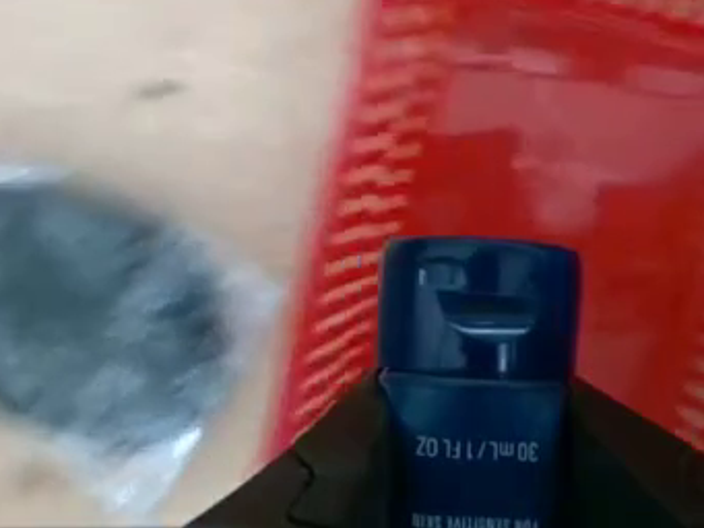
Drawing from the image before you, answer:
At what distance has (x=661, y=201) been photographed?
0.600ft

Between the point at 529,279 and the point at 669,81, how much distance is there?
0.127 meters

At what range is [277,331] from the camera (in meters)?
0.206

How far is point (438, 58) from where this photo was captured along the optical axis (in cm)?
18.8

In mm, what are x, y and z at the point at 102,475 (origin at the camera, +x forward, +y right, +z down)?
(220, -80, 69)

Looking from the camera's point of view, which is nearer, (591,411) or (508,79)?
(591,411)

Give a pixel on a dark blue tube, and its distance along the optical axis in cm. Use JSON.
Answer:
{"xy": [477, 506], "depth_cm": 7.9}

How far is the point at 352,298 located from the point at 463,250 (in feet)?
0.349

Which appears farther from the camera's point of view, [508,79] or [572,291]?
[508,79]

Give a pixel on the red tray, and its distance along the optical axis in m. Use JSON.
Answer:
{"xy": [663, 153], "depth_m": 0.182}

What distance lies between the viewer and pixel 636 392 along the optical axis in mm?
189

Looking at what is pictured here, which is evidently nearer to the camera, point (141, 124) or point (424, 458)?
point (424, 458)

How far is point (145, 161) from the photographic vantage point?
20.7cm

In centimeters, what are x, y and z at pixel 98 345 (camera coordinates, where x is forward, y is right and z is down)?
(20.7, -7.6, 2.5)

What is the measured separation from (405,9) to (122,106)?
0.089 meters

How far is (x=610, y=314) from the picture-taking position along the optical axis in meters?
0.188

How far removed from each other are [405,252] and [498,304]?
0.046 ft

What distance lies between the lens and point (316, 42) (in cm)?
19.5

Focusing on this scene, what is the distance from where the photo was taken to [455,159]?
0.190 m
